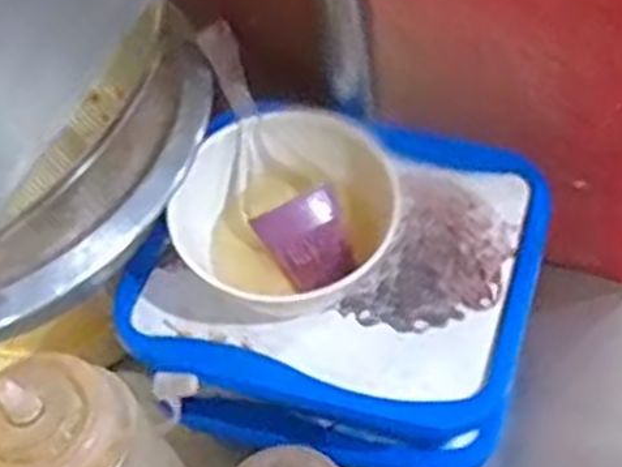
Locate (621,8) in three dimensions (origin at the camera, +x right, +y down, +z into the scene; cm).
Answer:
(15.2, -11.1, 45.0)

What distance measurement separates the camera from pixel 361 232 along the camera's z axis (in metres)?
0.520

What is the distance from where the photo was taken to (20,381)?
1.305ft

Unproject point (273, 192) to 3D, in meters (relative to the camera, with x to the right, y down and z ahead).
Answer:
(-0.019, -0.022, 0.515)

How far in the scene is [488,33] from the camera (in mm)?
501

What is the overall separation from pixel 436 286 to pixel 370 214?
53mm

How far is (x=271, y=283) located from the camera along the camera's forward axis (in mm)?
505

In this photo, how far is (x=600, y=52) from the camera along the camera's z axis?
1.573ft

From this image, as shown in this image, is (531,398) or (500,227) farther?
(531,398)

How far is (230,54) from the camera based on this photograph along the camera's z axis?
0.480 metres

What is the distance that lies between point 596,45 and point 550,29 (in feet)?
0.083

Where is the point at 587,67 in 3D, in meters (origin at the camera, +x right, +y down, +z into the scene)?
(0.146, -0.088, 0.490)

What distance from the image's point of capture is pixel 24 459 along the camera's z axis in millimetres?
391

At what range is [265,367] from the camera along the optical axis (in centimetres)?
47.7

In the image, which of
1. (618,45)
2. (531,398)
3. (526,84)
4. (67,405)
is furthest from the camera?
(531,398)

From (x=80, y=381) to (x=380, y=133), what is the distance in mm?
216

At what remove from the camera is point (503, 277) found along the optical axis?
0.496 metres

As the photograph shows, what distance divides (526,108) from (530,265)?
0.093m

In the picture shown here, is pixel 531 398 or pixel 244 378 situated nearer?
pixel 244 378

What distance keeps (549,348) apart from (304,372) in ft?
0.760

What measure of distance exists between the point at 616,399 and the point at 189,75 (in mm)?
344

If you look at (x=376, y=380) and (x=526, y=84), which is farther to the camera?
(x=526, y=84)

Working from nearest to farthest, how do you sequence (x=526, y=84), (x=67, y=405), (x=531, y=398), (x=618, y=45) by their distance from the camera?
(x=67, y=405), (x=618, y=45), (x=526, y=84), (x=531, y=398)
